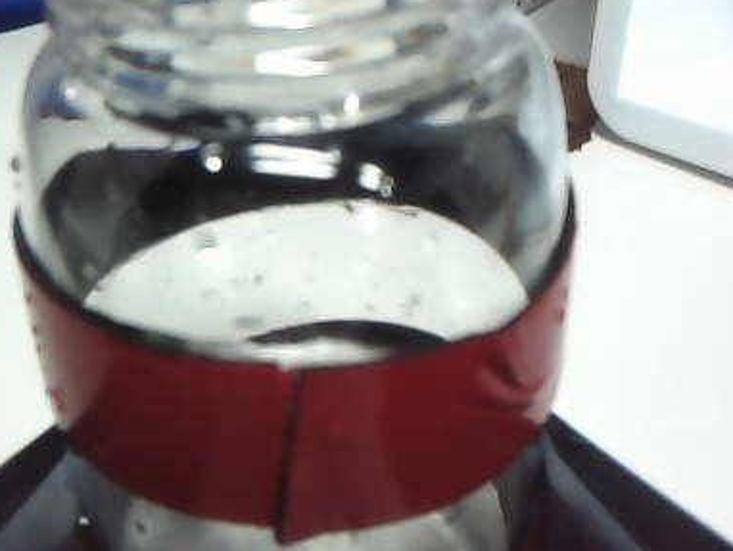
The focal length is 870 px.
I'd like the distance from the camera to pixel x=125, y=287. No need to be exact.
79 mm.
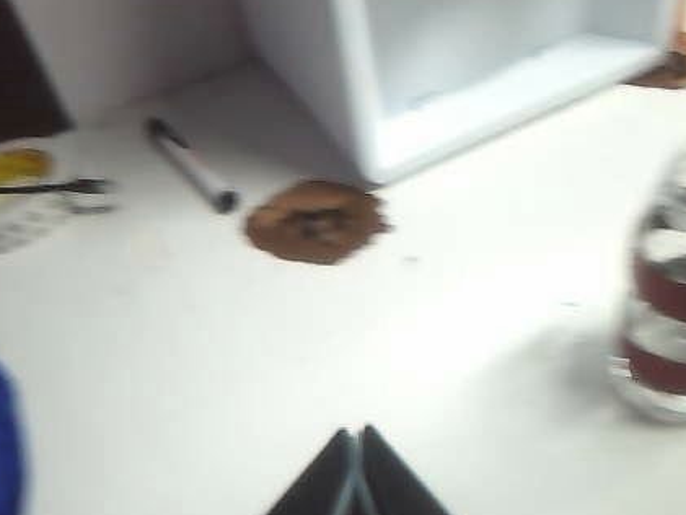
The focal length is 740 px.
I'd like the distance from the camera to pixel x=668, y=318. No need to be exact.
300 mm.
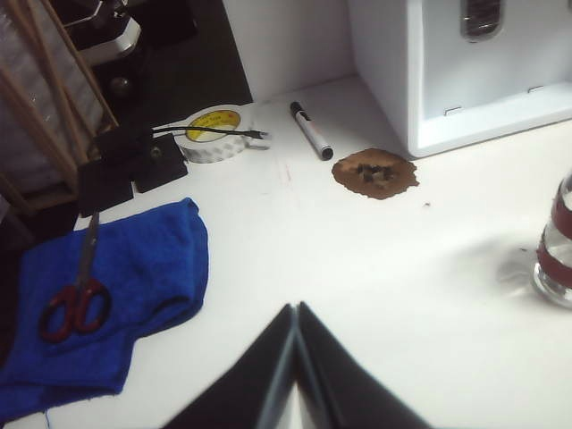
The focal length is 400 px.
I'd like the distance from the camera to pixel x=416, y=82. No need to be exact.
415 mm.
